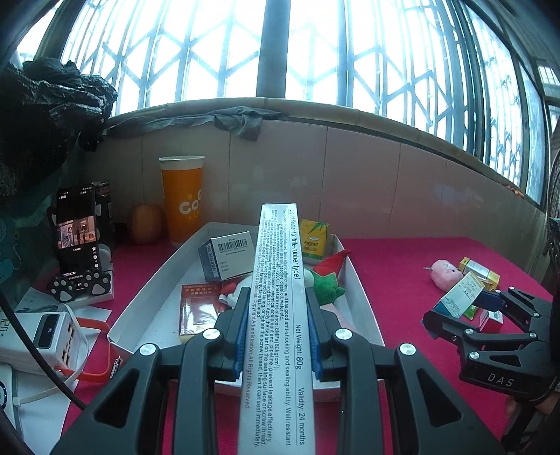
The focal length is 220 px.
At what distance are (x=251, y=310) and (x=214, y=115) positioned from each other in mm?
405

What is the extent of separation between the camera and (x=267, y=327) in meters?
0.090

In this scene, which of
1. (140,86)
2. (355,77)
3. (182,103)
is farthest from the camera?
(355,77)

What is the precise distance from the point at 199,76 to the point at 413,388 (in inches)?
30.32

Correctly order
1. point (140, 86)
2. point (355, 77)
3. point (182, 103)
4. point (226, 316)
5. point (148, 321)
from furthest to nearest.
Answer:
1. point (355, 77)
2. point (140, 86)
3. point (182, 103)
4. point (148, 321)
5. point (226, 316)

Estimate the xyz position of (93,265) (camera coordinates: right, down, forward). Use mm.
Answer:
(-257, 39, 219)

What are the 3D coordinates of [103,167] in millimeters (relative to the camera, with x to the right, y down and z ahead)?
(-401, -162, 360)

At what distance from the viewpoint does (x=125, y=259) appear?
31.8 cm

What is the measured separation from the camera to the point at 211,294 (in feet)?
0.782

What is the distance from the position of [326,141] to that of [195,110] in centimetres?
28.4

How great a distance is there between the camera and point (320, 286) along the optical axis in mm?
248

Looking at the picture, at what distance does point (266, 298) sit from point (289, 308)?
1.3 centimetres

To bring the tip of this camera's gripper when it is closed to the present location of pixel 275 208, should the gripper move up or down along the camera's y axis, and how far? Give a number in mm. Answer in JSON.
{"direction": "up", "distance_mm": 57}

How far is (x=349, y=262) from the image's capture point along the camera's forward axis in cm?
30.8

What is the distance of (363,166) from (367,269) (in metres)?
0.231

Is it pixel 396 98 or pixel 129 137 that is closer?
pixel 129 137

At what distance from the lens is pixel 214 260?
0.239 metres

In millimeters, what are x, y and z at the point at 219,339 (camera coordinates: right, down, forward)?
(-22, 39, 74)

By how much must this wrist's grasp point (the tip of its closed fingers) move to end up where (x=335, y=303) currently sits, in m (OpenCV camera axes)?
(0.080, 0.055, 0.147)

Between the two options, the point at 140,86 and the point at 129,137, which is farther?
the point at 140,86

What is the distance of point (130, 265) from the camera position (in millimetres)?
305

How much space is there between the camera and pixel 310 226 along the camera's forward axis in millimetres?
378

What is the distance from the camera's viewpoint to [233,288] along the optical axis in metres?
0.233

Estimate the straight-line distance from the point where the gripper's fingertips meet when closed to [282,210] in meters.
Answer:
0.066

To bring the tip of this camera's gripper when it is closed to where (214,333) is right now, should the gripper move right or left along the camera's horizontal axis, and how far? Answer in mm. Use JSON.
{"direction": "left", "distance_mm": 24}

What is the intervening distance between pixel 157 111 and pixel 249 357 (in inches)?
19.15

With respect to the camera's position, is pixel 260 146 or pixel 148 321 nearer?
pixel 148 321
